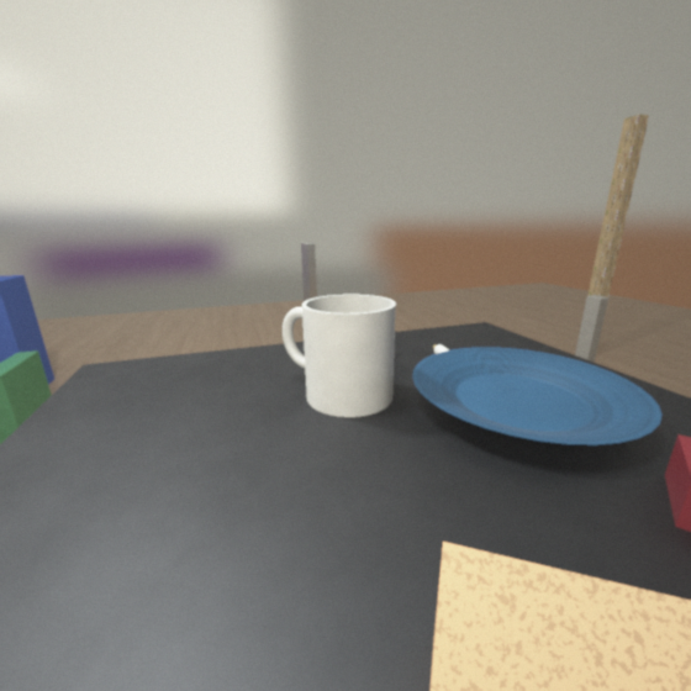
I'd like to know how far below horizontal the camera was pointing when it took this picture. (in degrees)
19

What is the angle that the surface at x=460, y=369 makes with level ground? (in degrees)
24

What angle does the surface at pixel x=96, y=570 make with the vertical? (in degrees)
90

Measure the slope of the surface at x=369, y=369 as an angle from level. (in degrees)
90

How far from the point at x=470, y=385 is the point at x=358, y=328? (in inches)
5

